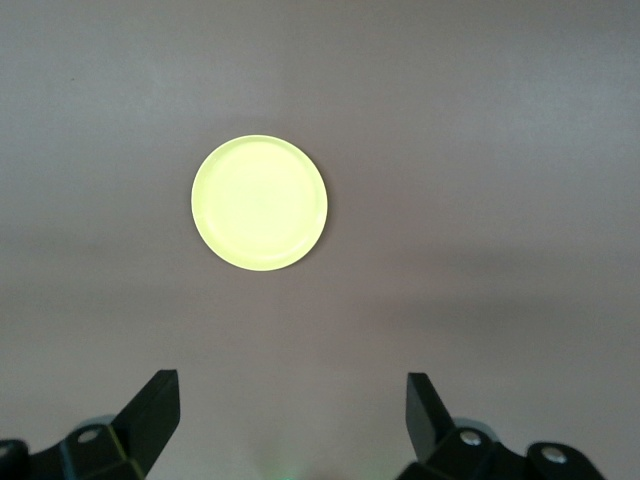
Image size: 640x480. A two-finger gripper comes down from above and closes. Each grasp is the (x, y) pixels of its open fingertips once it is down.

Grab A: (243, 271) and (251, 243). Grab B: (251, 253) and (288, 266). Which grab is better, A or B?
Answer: A

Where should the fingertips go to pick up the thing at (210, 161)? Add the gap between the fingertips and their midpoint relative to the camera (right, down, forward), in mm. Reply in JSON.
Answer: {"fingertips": [[256, 241], [260, 275]], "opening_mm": 51, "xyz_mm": [-92, 24, 557]}

